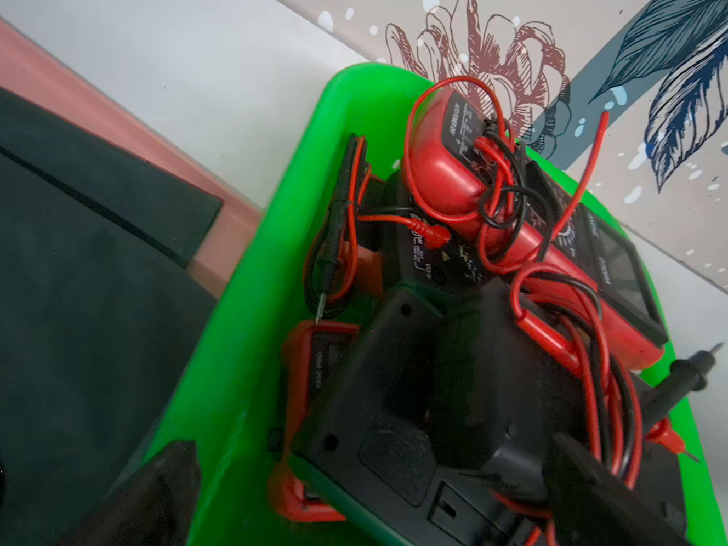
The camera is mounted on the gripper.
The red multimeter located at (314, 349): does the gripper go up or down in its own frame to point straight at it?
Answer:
down
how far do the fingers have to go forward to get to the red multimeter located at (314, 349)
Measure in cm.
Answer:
7
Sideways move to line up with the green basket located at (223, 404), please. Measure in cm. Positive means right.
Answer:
-5
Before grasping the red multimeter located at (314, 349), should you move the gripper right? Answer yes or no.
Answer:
no
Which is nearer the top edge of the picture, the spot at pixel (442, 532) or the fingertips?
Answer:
the fingertips
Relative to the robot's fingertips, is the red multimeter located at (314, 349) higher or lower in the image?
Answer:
higher
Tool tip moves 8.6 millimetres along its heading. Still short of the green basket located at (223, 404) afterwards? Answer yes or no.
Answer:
yes
